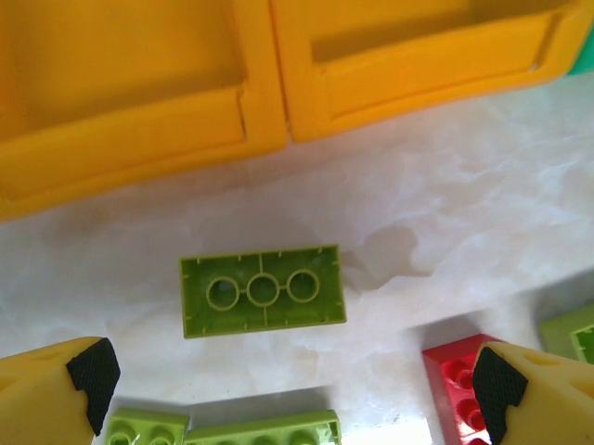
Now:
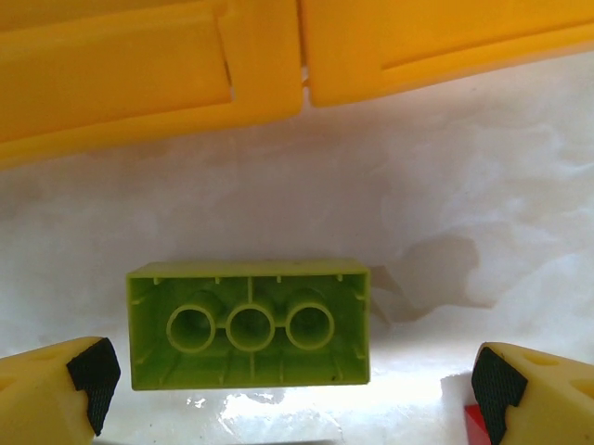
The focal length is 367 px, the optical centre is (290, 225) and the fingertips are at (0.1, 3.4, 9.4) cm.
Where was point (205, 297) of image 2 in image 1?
[231, 272]
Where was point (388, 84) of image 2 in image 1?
[337, 127]
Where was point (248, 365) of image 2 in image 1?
[262, 316]
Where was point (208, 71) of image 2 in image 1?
[231, 126]
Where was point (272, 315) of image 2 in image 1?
[277, 280]
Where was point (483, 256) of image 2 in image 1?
[420, 239]
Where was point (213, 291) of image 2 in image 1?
[236, 269]
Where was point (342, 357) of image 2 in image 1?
[326, 306]
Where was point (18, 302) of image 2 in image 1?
[90, 295]
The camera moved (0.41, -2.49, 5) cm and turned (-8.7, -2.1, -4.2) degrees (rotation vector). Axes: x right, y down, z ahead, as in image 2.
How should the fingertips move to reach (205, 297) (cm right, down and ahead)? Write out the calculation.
Same point in image 1: (231, 272)
Lens distortion: small
With the camera's turn undone = (231, 272) rotated by (8.7, 2.1, 4.2) degrees = (244, 212)
Parallax in y = 212 − 297 = -85 px
Pixels from centre = 212 − 225 = -13 px
Depth = (focal length × move down − pixels from centre × move ahead) / parallax = (367 × (-2.49) − (-13) × 5) / (-85) = (-913.83 − (-65)) / (-85) = -848.83 / (-85) = 10.0 cm
Right of the camera = (x − centre x) × depth / focal length = (205 − 290) × 10.0 / 367 = -2.3 cm
Down from the camera = (y − centre y) × depth / focal length = (297 − 225) × 10.0 / 367 = 2.0 cm
From the fingertips = (right, down, depth) − fingertips = (-2.3, 2.0, 10.0) − (0.1, 3.4, 9.4) = (-2.4, -1.4, 0.6) cm
Between the fingers? maybe
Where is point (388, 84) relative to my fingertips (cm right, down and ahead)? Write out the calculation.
Same point in image 1: (337, 127)
Lens distortion: small
With the camera's turn undone = (337, 127) rotated by (8.7, 2.1, 4.2) degrees = (363, 68)
Parallax in x = 363 − 388 = -25 px
Pixels from centre = 363 − 290 = 73 px
Depth = (focal length × move right − pixels from centre × move ahead) / parallax = (367 × 0.41 − 73 × 5) / (-25) = (150.47 − 365) / (-25) = -214.53 / (-25) = 8.6 cm
Right of the camera = (x − centre x) × depth / focal length = (388 − 290) × 8.6 / 367 = 2.3 cm
Down from the camera = (y − centre y) × depth / focal length = (84 − 225) × 8.6 / 367 = -3.3 cm
From the fingertips = (right, down, depth) − fingertips = (2.3, -3.3, 8.6) − (0.1, 3.4, 9.4) = (2.2, -6.7, -0.8) cm
Between the fingers? no
